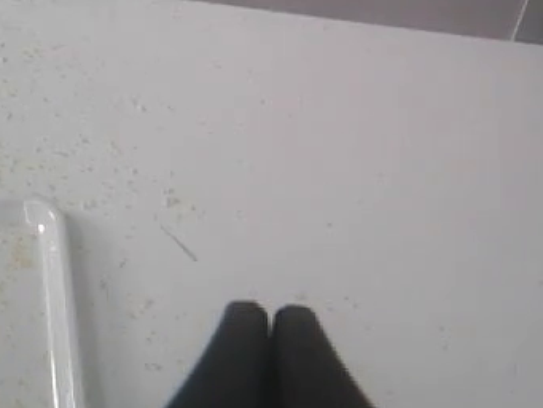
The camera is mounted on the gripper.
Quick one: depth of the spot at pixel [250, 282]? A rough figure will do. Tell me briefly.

Approximately 48 centimeters.

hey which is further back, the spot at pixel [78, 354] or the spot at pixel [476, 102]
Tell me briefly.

The spot at pixel [476, 102] is the more distant one.

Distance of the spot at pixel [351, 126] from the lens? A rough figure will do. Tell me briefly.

Its depth is about 58 centimeters.

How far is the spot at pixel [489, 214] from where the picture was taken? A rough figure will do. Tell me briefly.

Maybe 53 centimeters.

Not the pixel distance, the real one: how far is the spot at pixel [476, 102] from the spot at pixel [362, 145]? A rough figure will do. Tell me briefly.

I'd say 11 centimeters.

